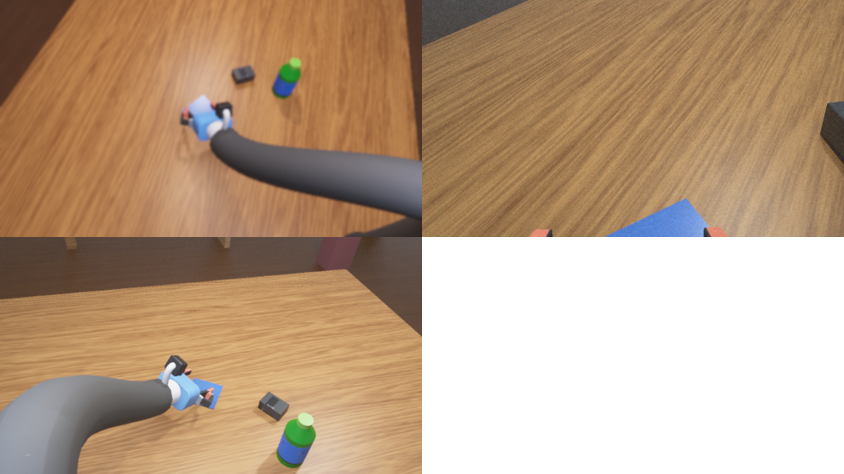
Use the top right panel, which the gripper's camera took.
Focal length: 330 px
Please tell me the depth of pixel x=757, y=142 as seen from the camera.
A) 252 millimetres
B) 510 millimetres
A
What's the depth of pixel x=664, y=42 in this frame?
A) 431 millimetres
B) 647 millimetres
A
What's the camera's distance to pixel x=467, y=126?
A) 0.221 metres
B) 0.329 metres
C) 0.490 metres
B
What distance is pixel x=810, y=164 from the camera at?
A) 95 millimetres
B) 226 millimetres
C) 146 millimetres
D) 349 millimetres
B
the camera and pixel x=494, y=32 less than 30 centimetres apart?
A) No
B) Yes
A
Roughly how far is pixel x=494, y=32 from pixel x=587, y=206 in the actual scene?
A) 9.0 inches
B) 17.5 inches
B
